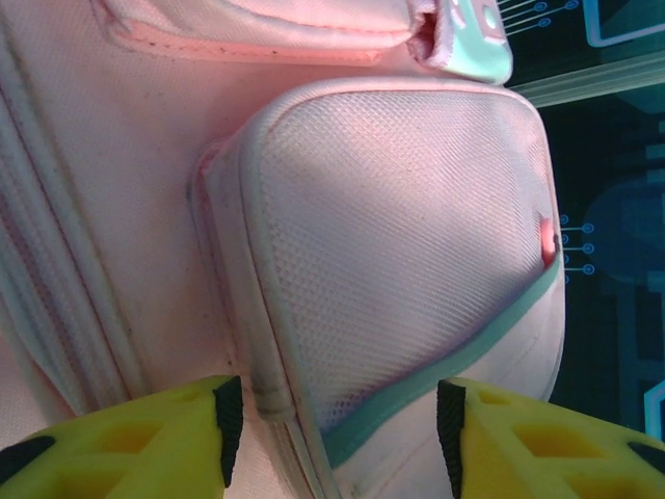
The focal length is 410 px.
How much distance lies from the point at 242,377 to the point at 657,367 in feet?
2.493

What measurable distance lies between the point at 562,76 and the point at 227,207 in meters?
0.869

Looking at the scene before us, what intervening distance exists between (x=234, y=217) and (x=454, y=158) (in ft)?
0.315

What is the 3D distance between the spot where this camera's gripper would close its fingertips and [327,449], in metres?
0.015

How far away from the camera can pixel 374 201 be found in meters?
0.115

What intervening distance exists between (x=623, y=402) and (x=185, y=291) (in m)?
0.771

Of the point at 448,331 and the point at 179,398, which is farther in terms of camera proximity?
the point at 448,331

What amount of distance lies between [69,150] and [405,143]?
0.092 metres

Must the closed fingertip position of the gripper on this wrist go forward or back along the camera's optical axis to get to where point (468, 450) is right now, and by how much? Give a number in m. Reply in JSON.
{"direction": "back", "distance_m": 0.020}

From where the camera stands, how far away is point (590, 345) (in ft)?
2.221

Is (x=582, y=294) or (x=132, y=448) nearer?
(x=132, y=448)

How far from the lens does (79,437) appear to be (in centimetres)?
6.3

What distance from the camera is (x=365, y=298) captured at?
0.107m

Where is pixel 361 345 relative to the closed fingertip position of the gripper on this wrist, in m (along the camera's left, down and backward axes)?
(-0.006, -0.009, -0.011)

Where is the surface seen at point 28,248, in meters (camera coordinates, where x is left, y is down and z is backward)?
(0.061, 0.000, -0.080)

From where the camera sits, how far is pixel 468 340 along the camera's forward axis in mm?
136

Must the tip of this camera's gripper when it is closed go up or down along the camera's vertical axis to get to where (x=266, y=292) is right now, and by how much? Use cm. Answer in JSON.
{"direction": "up", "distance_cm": 2.5}

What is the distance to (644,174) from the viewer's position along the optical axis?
2.232ft

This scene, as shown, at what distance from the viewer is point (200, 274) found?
104 mm

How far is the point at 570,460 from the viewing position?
57 mm

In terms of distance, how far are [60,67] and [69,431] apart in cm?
7.3

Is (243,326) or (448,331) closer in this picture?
(243,326)

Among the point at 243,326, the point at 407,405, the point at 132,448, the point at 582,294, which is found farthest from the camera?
the point at 582,294

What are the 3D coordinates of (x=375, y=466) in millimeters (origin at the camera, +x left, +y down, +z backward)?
(-12, 58, -108)

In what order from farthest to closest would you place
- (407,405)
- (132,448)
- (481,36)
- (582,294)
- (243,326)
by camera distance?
1. (582,294)
2. (481,36)
3. (407,405)
4. (243,326)
5. (132,448)

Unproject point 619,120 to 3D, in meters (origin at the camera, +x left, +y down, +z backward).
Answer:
(-0.514, -0.231, -0.716)

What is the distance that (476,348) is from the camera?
13.8 centimetres
